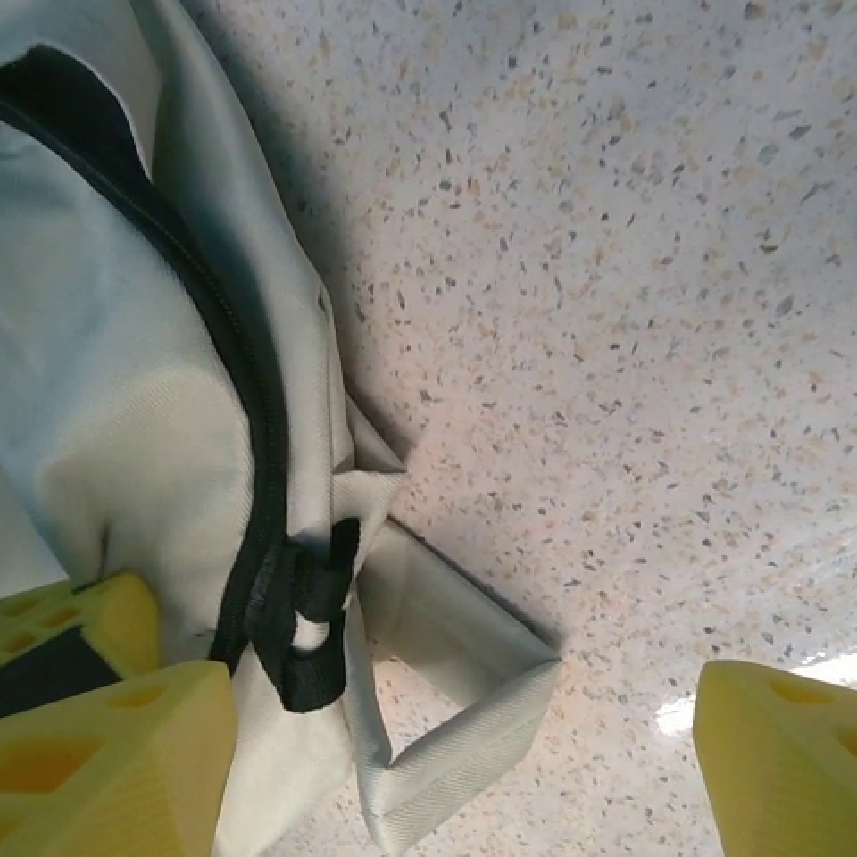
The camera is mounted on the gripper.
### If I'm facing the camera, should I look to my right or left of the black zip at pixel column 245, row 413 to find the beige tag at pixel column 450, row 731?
Left

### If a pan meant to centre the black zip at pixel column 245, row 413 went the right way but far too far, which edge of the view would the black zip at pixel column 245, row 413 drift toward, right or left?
Right

